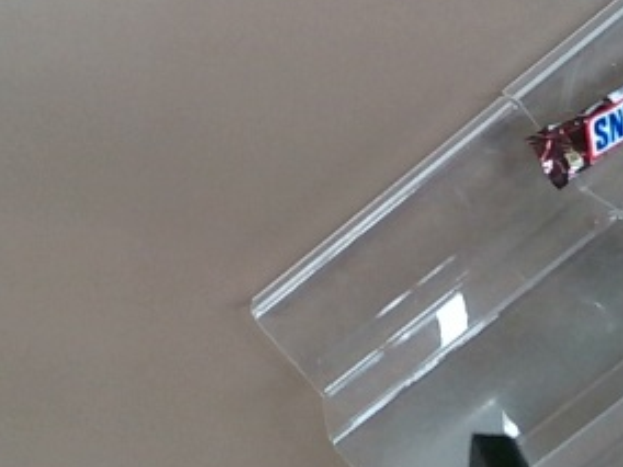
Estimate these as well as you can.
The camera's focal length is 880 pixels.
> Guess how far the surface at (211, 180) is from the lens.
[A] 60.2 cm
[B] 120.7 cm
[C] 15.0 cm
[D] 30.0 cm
[A] 60.2 cm
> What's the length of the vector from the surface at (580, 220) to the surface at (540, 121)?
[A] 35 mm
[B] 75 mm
[B] 75 mm
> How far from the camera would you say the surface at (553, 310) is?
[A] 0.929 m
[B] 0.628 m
[B] 0.628 m
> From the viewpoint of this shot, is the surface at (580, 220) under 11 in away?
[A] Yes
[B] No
[B] No
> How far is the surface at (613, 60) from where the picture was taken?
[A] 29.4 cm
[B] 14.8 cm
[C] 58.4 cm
[C] 58.4 cm
